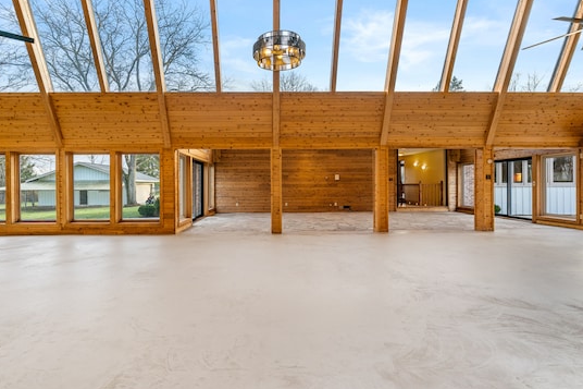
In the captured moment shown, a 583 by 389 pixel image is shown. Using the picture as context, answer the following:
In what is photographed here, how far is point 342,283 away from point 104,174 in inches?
285

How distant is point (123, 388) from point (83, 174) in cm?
815

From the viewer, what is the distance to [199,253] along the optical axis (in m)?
6.01

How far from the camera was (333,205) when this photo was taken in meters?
14.1

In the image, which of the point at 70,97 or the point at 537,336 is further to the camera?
the point at 70,97

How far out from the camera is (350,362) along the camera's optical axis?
2314 mm

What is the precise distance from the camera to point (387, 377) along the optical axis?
214cm

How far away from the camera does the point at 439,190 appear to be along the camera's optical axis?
573 inches

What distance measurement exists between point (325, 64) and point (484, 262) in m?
4.93

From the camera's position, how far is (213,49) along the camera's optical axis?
273 inches

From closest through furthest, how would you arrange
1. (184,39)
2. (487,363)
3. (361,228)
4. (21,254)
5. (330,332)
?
(487,363) → (330,332) → (21,254) → (184,39) → (361,228)

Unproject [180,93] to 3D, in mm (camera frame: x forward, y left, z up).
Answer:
(7587, 2515, 2282)

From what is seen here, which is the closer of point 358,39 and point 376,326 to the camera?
point 376,326

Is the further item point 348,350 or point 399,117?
point 399,117

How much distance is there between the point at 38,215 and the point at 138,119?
3.77 metres

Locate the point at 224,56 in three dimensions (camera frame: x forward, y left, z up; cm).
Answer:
(725, 144, 298)

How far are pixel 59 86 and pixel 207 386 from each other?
8.08 metres

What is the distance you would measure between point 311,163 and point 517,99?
7.57m

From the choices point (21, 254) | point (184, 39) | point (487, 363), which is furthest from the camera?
point (184, 39)

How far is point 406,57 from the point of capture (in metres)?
7.20

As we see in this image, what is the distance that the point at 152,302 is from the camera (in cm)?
349

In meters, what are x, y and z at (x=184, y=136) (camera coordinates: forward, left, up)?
(8.23, 2.62, 1.41)

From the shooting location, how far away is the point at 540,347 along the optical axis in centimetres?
255
